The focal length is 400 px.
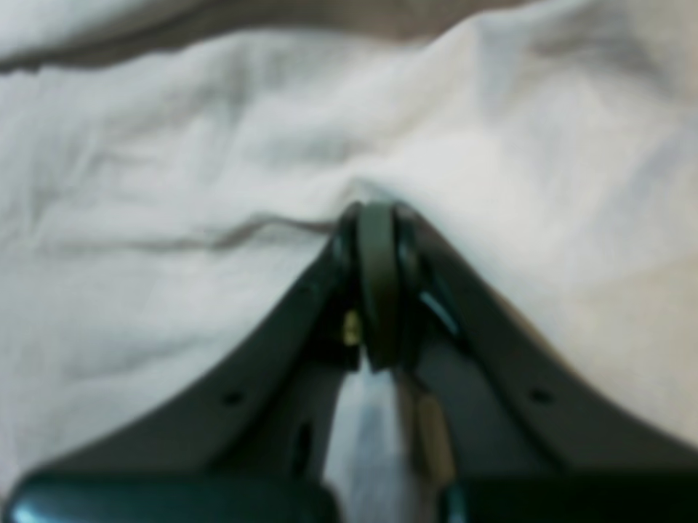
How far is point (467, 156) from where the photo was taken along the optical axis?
11.8cm

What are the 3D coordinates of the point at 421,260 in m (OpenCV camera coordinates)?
(0.017, 0.000, 0.092)

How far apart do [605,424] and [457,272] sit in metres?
0.043

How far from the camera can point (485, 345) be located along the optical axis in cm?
6.7

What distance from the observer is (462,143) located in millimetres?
119

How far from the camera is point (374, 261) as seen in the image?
0.094 meters

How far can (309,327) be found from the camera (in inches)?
2.97

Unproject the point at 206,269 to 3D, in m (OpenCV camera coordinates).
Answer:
(-0.053, 0.003, 0.156)

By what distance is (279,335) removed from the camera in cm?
7.4

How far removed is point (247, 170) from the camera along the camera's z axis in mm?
148

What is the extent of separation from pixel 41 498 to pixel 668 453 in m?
0.069

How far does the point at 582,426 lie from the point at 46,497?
0.200ft

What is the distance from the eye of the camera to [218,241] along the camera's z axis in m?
0.153

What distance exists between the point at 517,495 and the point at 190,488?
0.103ft

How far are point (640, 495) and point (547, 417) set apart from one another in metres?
0.017

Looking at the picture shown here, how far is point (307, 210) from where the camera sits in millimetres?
137

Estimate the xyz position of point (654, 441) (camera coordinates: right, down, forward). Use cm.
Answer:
(3.9, 2.3, 4.7)
